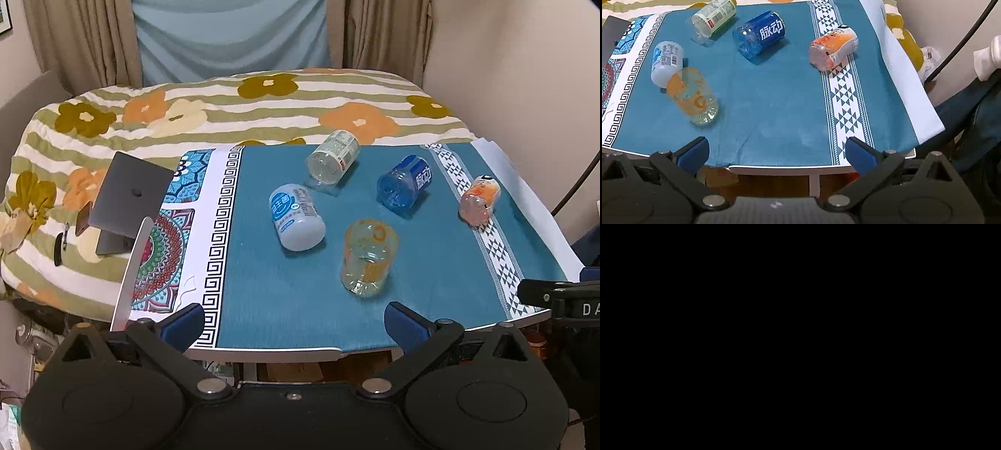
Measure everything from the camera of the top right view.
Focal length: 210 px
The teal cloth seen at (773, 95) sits 14 in from the camera.
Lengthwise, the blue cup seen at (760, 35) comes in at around 4 in.
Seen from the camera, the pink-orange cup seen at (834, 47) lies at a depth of 14 in.
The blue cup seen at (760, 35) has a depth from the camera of 15 in.
